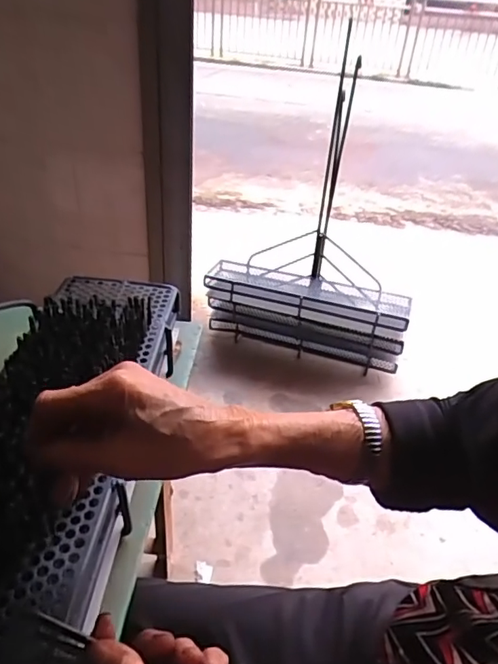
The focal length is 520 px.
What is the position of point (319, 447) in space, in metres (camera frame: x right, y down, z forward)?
(0.050, 0.082, 0.367)

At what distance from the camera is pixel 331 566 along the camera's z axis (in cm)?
111.7

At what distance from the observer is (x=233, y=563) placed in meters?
1.112

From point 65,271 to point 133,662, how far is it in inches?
62.48

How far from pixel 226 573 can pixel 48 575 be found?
0.823 meters

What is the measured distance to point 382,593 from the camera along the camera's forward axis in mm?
484

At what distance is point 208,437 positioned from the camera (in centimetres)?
32.2

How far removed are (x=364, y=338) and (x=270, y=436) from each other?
4.099 ft

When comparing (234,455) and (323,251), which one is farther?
(323,251)

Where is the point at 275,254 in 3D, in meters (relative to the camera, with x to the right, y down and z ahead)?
(0.083, -0.244, 1.636)

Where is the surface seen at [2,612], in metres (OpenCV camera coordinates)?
(-0.160, 0.182, 0.336)

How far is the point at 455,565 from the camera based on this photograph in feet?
3.604

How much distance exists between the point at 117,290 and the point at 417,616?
1.572 feet

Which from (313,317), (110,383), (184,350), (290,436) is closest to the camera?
(110,383)

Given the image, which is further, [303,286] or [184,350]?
[303,286]

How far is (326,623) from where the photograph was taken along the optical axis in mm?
467

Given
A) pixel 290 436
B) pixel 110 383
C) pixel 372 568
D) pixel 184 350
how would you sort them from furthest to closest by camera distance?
pixel 372 568 → pixel 184 350 → pixel 290 436 → pixel 110 383

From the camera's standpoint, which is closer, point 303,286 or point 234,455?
point 234,455

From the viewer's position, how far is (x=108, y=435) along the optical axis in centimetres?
32.1

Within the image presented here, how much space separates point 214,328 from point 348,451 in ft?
4.586

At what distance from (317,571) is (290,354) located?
2.446 feet

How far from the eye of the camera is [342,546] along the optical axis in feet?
3.798

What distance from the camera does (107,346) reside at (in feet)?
1.671
